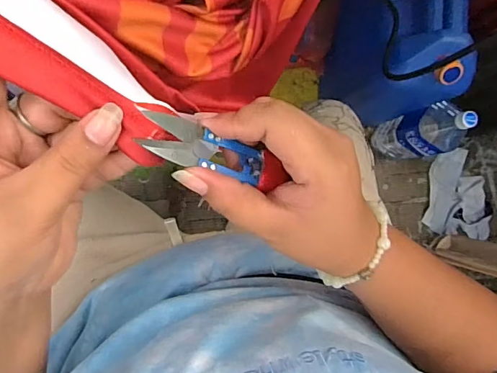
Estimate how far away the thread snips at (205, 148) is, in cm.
23.6
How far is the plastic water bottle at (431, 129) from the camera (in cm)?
96.0
